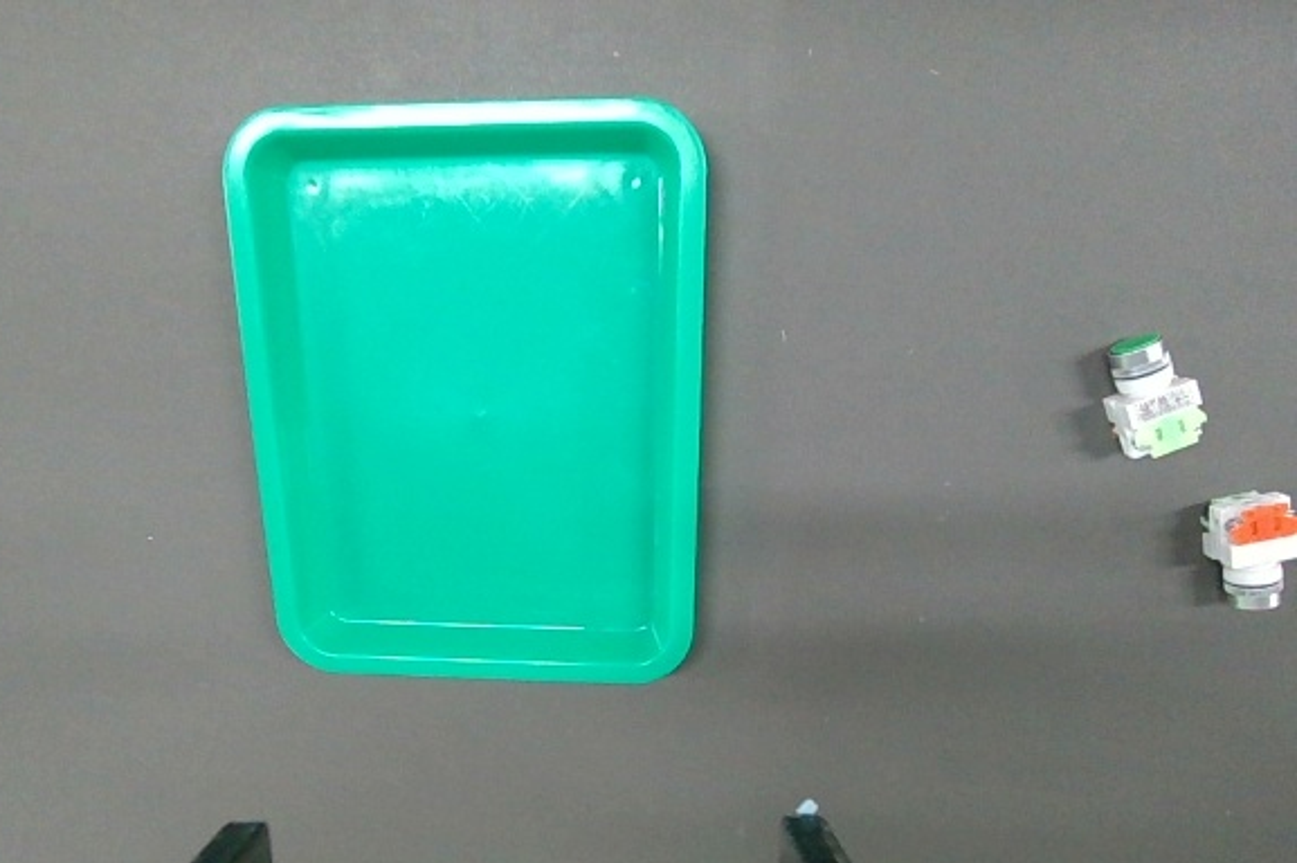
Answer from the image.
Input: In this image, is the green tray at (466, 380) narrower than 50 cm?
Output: Yes
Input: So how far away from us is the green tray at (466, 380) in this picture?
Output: About 52.3 cm
